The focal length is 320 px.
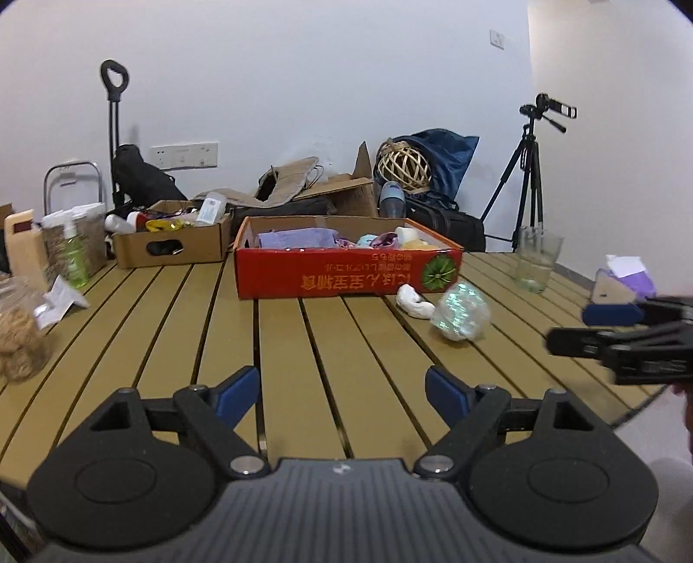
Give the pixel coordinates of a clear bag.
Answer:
[19, 329]

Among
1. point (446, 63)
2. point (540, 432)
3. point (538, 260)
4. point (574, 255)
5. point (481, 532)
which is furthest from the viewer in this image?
point (574, 255)

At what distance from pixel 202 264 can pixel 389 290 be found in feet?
1.091

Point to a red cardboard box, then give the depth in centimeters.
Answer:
[346, 277], 43.1 centimeters

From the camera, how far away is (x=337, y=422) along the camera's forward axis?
0.240m

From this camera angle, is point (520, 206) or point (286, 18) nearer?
point (286, 18)

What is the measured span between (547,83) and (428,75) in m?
0.946

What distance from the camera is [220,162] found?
102.1 centimetres

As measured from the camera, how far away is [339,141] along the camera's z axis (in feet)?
3.598

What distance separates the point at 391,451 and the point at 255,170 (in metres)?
1.073

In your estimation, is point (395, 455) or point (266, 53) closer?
point (395, 455)

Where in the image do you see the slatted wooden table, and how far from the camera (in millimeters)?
(281, 347), 326 millimeters

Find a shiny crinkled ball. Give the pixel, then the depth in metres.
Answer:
(461,315), 0.331 metres

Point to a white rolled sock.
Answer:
(413, 300)

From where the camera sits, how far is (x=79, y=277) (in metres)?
0.421

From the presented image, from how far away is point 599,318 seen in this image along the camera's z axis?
196mm

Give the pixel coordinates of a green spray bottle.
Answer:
[73,258]

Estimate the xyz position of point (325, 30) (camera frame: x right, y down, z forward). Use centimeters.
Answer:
(-6.8, -95.6, 90.2)

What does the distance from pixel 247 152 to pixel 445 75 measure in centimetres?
85.8

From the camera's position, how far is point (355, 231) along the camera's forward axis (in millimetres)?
639

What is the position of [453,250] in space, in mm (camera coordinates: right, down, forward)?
(160, -59, 450)

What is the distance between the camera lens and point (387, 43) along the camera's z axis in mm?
970

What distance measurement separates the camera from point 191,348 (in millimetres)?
307
